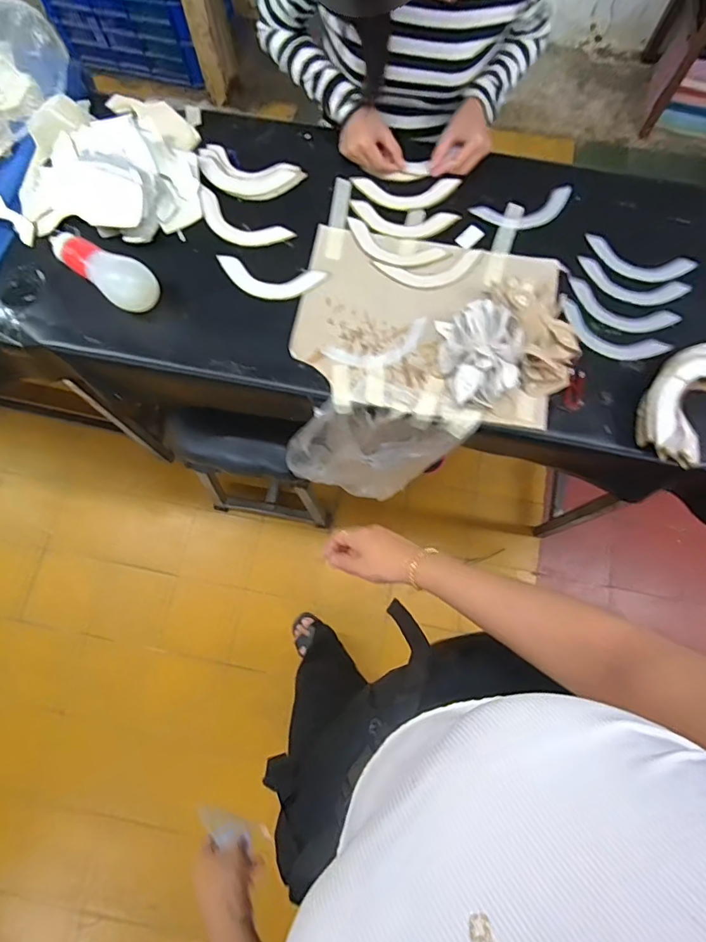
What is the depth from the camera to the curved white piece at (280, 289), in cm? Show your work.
Edges: (217, 259), (326, 278)
Actual span across the line of sight ~ 17.4 cm
Span in pixels = sqrt((326 - 217)**2 + (278 - 259)**2) = 111 px
Focal length ~ 490 px
Depth = focal length * actual span / span in pixels = 490 * 17.4 / 111 = 76.8 cm
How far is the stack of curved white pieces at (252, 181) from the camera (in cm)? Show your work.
Edges: (198, 149), (306, 178)
Actual span across the line of sight ~ 18.7 cm
Span in pixels = sqrt((306 - 198)**2 + (178 - 149)**2) = 112 px
Depth = focal length * actual span / span in pixels = 490 * 18.7 / 112 = 81.8 cm
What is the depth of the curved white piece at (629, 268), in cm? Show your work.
Edges: (585, 238), (697, 267)
Actual span across the line of sight ~ 18.5 cm
Span in pixels = sqrt((697 - 585)**2 + (267 - 238)**2) = 116 px
Depth = focal length * actual span / span in pixels = 490 * 18.5 / 116 = 78.1 cm
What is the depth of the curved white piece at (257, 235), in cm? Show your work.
Edges: (200, 188), (295, 237)
Actual span across the line of sight ~ 17.4 cm
Span in pixels = sqrt((295 - 200)**2 + (237 - 188)**2) = 107 px
Depth = focal length * actual span / span in pixels = 490 * 17.4 / 107 = 79.7 cm
